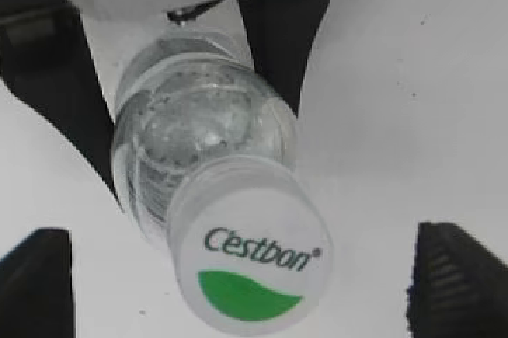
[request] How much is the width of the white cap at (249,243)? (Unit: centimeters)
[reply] 3.0
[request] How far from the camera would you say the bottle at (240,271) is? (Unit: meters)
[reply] 0.133
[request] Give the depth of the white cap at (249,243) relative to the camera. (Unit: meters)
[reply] 0.132
